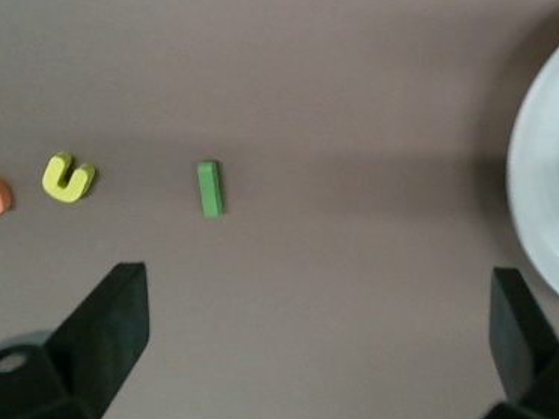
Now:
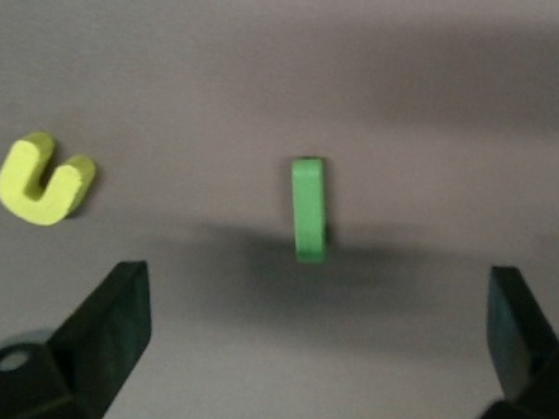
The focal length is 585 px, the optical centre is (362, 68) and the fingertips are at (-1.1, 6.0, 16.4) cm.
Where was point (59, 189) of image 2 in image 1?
[76, 181]
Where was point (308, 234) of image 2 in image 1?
[209, 203]
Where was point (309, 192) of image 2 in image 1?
[208, 180]
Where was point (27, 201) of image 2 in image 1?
[59, 189]
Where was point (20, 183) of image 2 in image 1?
[55, 179]
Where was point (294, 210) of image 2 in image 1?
[201, 190]
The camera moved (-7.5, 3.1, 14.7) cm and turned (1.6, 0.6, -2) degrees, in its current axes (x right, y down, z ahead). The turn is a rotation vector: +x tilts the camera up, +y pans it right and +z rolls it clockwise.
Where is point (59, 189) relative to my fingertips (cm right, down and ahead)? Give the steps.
In image 1: (76, 181)
Lens distortion: small
Without the rotation = (76, 181) rotated by (-1.6, -0.6, 2) degrees = (63, 188)
Shift in x = 63 - 59 = 4 px, too small to triangulate
Estimated depth ≈ 17.3 cm
Right of the camera = (x - centre x) · depth / focal length = (59 - 362) · 17.3 / 585 = -9.0 cm
Down from the camera = (y - centre y) · depth / focal length = (189 - 68) · 17.3 / 585 = 3.6 cm
Offset = (right, down, depth) - fingertips = (-9.0, 3.6, 17.3) - (-1.1, 6.0, 16.4) = (-7.9, -2.4, 0.9) cm
Would closing now pinch that exact spot? no
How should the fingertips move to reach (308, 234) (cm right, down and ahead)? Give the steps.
In image 1: (209, 203)
Lens distortion: small
Without the rotation = (209, 203) rotated by (-1.6, -0.6, 2) degrees = (196, 215)
Shift in x = 196 - 308 = -112 px
Pixels from centre = 196 - 362 = -166 px
Depth = (focal length · move right - pixels from centre · move ahead) / shift = (585 · (-7.5) - (-166) · 14.7) / (-112) = (-4387.5 - (-2440.2)) / (-112) = -1947.3 / (-112) = 17.4 cm
Right of the camera = (x - centre x) · depth / focal length = (308 - 362) · 17.4 / 585 = -1.6 cm
Down from the camera = (y - centre y) · depth / focal length = (234 - 68) · 17.4 / 585 = 4.9 cm
Offset = (right, down, depth) - fingertips = (-1.6, 4.9, 17.4) - (-1.1, 6.0, 16.4) = (-0.5, -1.1, 1.0) cm
Would closing now pinch that exact spot? maybe
